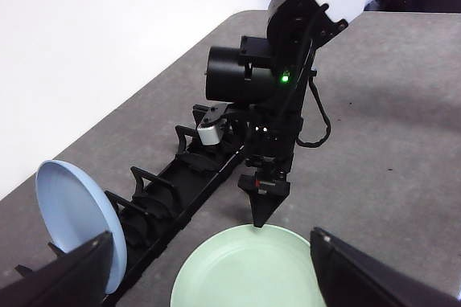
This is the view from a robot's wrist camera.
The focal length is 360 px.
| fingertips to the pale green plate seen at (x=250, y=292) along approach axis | 0.268 m |
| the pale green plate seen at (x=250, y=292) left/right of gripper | right |
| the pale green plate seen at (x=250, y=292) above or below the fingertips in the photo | below |
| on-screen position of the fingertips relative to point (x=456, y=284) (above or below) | above |
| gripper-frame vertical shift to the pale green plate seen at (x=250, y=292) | down: 0.242 m |
